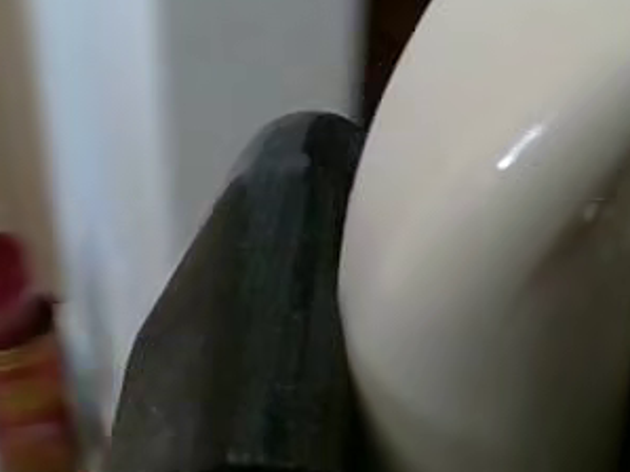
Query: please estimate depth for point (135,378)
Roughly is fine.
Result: In camera coordinates, point (135,378) has a depth of 6cm.
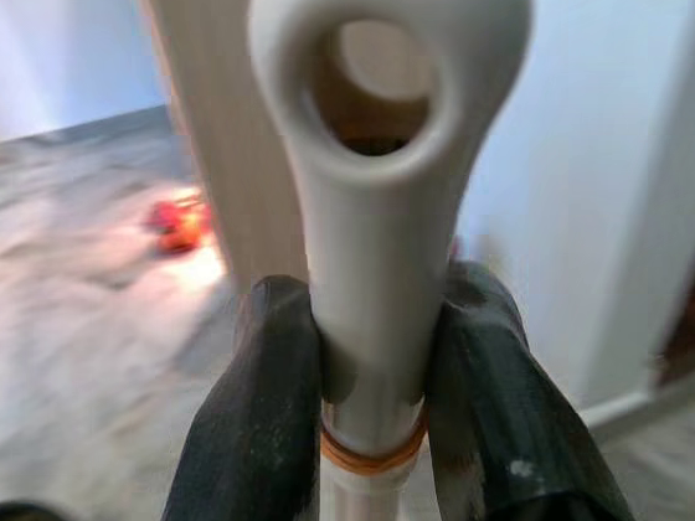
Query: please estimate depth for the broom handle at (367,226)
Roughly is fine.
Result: In camera coordinates, the broom handle at (367,226) has a depth of 6cm.
